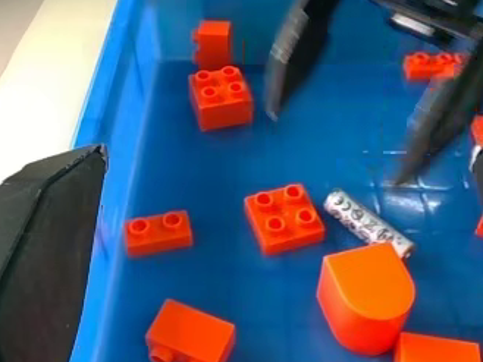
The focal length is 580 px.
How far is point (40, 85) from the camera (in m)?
0.352
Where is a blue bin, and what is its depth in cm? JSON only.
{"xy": [338, 135], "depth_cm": 31.8}
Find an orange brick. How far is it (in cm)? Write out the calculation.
Pixel: (188, 339)
Endpoints: (152, 325), (226, 359)
Apparent size = √((226 - 152)² + (359 - 325)²) = 81 px
Real size ≈ 3.1 cm
Depth = focal length × real size / apparent size = 580 × 3.1 / 81 = 22.2 cm
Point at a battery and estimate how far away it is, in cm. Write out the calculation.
Pixel: (357, 219)
Endpoints: (326, 196), (407, 255)
Apparent size = √((407 - 326)² + (255 - 196)²) = 100 px
Real size ≈ 4.5 cm
Depth = focal length × real size / apparent size = 580 × 4.5 / 100 = 26.1 cm
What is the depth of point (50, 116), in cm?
33.0
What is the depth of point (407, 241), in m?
0.253
